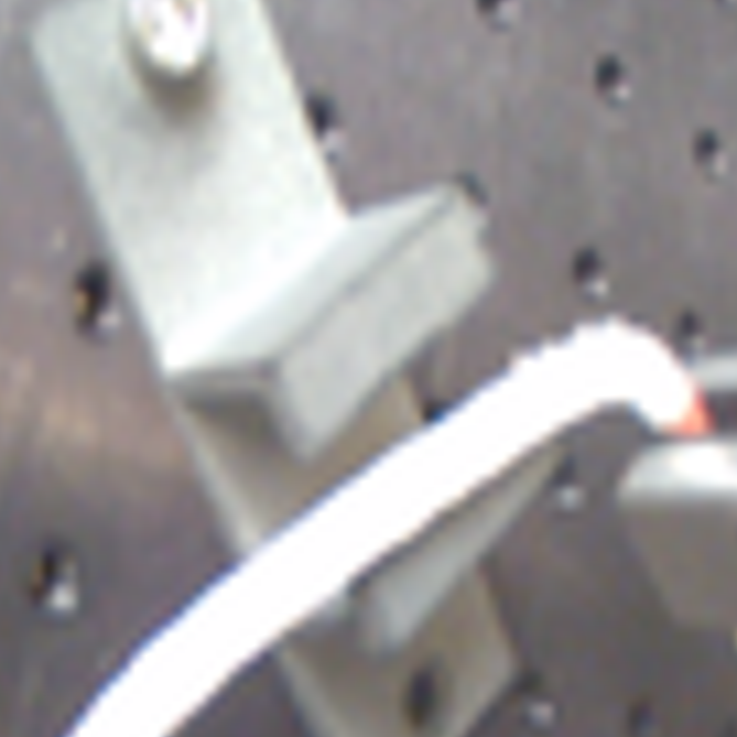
distance camera the surface at (634, 48)
Answer:
It's about 7.0 in away.
distance camera the surface at (471, 677)
Answer:
It's about 5.9 in away.
distance camera the surface at (211, 70)
Answer:
It's about 5.2 in away.
distance camera the surface at (428, 254)
Answer:
It's about 4.7 in away.
distance camera the surface at (92, 59)
Answer:
It's about 4.9 in away.
